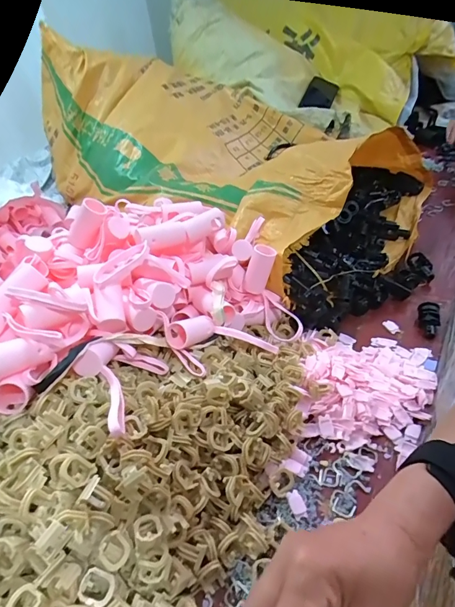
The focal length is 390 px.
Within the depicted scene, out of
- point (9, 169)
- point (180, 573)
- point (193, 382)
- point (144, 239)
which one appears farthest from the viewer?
point (9, 169)

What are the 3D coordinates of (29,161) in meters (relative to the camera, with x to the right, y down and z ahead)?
(-0.534, -0.383, 1.045)

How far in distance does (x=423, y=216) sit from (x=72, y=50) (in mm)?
835

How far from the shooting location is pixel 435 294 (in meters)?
0.591

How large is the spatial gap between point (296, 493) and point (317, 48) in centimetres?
124.4

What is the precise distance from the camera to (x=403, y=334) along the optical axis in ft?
1.706

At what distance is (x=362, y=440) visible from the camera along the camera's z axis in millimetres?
405

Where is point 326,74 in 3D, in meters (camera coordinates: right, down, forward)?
(0.314, -0.728, 1.233)

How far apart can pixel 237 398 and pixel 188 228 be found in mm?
240

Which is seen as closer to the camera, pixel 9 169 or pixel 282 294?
pixel 282 294

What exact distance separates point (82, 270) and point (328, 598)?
392 mm

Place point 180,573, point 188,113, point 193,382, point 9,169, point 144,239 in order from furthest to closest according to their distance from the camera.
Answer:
1. point 9,169
2. point 188,113
3. point 144,239
4. point 193,382
5. point 180,573

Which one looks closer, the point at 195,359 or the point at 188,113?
the point at 195,359

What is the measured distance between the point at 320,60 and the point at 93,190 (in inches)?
34.07

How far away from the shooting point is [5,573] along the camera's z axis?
276 millimetres

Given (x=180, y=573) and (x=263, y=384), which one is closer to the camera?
(x=180, y=573)

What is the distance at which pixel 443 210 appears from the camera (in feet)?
2.491

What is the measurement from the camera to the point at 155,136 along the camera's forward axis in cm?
82.2

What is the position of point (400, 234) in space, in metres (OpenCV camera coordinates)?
(0.308, -0.122, 0.692)

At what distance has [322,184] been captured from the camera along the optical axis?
24.44 inches

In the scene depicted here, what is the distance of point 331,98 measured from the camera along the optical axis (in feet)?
3.742

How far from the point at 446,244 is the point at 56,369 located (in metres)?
0.664

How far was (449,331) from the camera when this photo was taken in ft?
1.661
